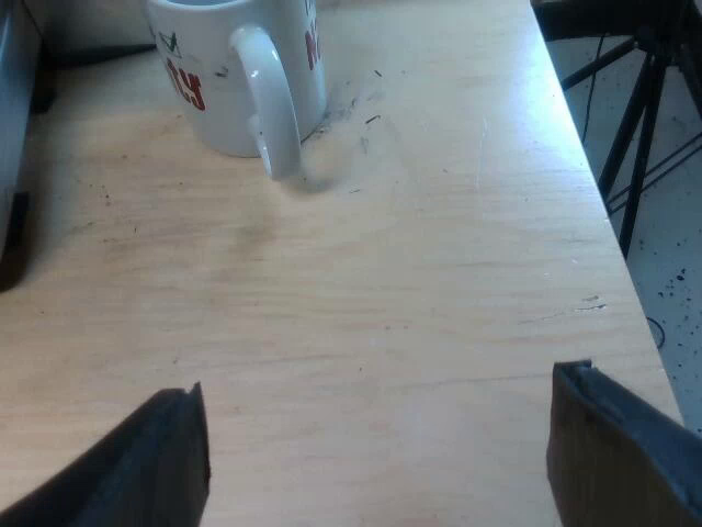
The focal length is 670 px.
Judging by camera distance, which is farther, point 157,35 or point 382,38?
point 382,38

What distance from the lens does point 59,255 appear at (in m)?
0.345

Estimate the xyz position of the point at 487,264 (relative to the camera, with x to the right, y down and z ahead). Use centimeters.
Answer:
(6.2, -0.6, 32.8)

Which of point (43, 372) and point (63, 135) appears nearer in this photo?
point (43, 372)

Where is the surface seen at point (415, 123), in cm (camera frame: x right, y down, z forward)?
(3.1, -8.6, 38.1)

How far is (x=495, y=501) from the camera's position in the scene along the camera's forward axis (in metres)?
0.268

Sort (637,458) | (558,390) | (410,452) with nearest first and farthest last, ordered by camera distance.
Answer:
(637,458), (558,390), (410,452)

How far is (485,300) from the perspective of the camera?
31.7cm

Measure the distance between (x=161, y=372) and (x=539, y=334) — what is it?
6.80 inches

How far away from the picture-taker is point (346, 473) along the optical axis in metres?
0.277

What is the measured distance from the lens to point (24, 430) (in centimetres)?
29.5

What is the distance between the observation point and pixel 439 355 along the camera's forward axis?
0.303 m

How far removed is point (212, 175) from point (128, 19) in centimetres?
11.9

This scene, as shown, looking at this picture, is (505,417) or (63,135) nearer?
(505,417)

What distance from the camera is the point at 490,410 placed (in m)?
0.288

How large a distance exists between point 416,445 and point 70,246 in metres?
0.204

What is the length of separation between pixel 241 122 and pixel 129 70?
11.6 centimetres

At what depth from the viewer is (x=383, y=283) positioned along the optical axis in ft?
1.067

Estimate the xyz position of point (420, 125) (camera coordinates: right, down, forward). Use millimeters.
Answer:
(34, -85, 379)

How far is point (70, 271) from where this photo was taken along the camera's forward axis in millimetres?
339

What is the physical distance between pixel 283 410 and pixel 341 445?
0.030 meters

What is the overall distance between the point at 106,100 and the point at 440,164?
0.668ft

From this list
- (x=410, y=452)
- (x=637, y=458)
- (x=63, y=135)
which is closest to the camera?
(x=637, y=458)
